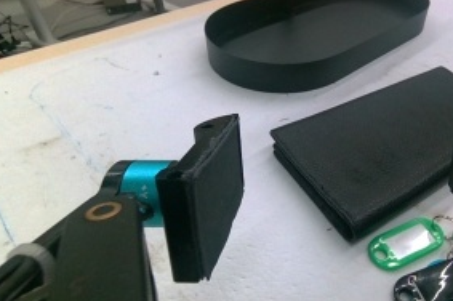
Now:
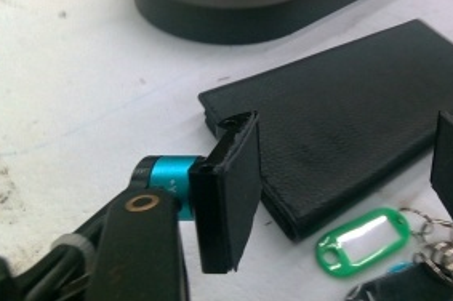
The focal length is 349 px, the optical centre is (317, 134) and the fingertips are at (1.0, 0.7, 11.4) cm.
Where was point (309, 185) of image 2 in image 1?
[362, 197]
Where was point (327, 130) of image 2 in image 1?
[372, 156]
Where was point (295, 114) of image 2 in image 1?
[346, 145]
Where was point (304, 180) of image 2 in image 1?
[358, 193]
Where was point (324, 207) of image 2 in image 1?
[374, 213]
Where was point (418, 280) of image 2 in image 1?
[452, 271]
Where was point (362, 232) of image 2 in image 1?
[405, 236]
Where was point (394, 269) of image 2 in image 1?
[432, 264]
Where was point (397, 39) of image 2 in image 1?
[425, 83]
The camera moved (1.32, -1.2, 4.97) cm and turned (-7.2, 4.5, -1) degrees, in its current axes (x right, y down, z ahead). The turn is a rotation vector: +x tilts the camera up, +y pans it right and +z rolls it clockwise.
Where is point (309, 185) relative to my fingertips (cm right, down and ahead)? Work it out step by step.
Same point in image 1: (362, 197)
Lens distortion: small
Corrected for the turn = (362, 197) rotated by (7.2, -4.5, 1) degrees = (333, 153)
Disparity in y = 153 - 185 = -32 px
Pixels from centre = 153 - 134 = 19 px
Depth = (focal length × move down - pixels from centre × move ahead) / disparity = (349 × (-1.2) - 19 × 4.97) / (-32) = (-418.8 - 94.43) / (-32) = -513.23 / (-32) = 16.0 cm
Right of the camera = (x - centre x) × depth / focal length = (309 - 317) × 16.0 / 349 = -0.4 cm
Down from the camera = (y - centre y) × depth / focal length = (185 - 134) × 16.0 / 349 = 2.3 cm
From the fingertips = (right, down, depth) - fingertips = (-0.4, 2.3, 16.0) - (1.0, 0.7, 11.4) = (-1.4, 1.6, 4.6) cm
Would the fingertips close on that exact spot? no
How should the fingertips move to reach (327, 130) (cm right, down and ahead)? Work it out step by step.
Same point in image 1: (372, 156)
Lens distortion: small
Corrected for the turn = (372, 156) rotated by (7.2, -4.5, 1) degrees = (344, 113)
Disparity in x = 344 - 327 = 17 px
Pixels from centre = 344 - 317 = 27 px
Depth = (focal length × move right - pixels from centre × move ahead) / disparity = (349 × 1.32 - 27 × 4.97) / 17 = (460.68 - 134.19) / 17 = 326.49 / 17 = 19.2 cm
Right of the camera = (x - centre x) × depth / focal length = (327 - 317) × 19.2 / 349 = 0.6 cm
Down from the camera = (y - centre y) × depth / focal length = (130 - 134) × 19.2 / 349 = -0.2 cm
From the fingertips = (right, down, depth) - fingertips = (0.6, -0.2, 19.2) - (1.0, 0.7, 11.4) = (-0.4, -0.9, 7.8) cm
Would the fingertips close on that exact spot? no
